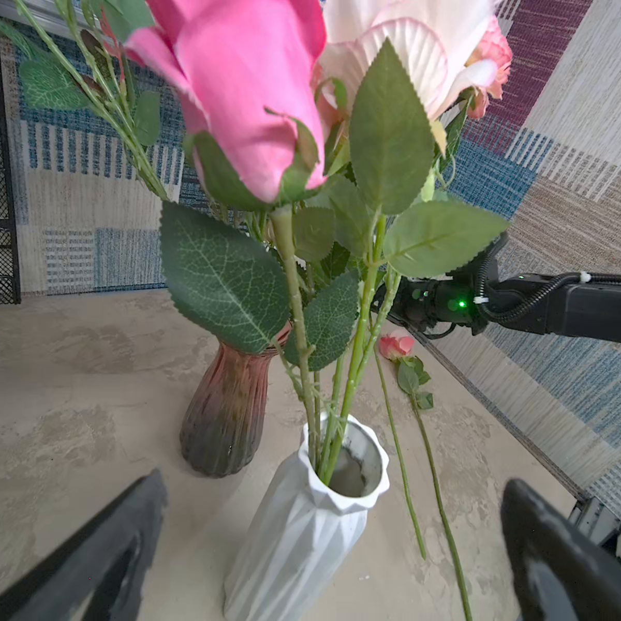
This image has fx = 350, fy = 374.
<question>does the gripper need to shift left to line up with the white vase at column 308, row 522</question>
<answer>Yes.</answer>
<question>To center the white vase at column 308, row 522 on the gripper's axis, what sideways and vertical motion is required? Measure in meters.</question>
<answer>Left by 0.01 m; down by 0.15 m.</answer>
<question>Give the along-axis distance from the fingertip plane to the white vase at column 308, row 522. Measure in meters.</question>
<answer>0.09 m.</answer>
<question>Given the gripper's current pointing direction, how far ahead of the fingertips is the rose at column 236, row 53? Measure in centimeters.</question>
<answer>3 cm.</answer>
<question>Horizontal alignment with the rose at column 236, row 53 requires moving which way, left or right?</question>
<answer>Left.</answer>
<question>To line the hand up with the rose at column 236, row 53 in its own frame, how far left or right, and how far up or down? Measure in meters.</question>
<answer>Left by 0.02 m; up by 0.10 m.</answer>
